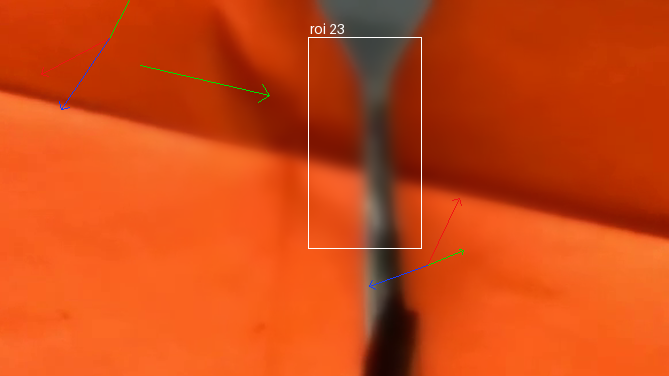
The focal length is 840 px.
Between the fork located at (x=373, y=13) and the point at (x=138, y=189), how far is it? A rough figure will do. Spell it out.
six centimetres
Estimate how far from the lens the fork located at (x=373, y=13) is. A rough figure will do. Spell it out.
fifteen centimetres
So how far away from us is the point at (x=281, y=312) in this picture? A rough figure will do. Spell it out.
seventeen centimetres
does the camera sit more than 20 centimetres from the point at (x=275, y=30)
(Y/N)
N
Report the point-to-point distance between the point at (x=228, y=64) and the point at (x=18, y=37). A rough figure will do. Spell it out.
four centimetres
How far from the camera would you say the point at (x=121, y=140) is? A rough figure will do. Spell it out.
seventeen centimetres
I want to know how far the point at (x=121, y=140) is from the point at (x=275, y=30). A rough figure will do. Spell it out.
four centimetres
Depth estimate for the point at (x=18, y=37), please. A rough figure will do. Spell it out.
seventeen centimetres
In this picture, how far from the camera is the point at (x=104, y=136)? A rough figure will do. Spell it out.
seventeen centimetres
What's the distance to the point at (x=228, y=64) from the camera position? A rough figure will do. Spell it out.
sixteen centimetres
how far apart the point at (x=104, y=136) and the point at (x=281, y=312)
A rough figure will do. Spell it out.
five centimetres
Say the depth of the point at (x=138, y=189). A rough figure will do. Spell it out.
seventeen centimetres
